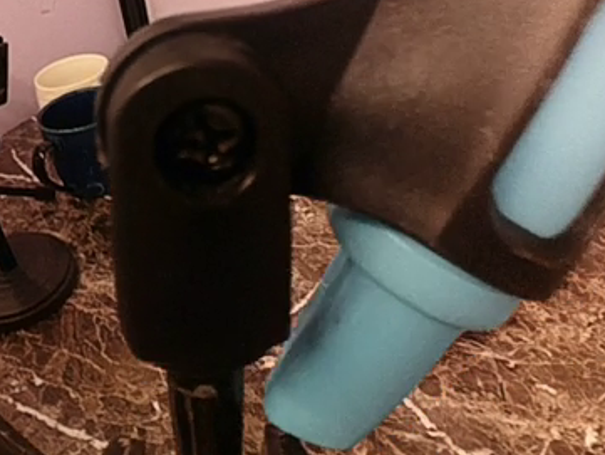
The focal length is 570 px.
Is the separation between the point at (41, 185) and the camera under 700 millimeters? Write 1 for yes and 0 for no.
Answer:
1
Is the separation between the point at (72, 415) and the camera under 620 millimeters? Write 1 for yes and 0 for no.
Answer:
1
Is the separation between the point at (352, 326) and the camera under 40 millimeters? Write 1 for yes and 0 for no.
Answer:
0
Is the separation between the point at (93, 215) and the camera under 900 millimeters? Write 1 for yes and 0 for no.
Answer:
1
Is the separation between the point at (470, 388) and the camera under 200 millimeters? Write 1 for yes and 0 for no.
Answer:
0
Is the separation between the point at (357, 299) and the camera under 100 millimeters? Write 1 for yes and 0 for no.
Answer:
1
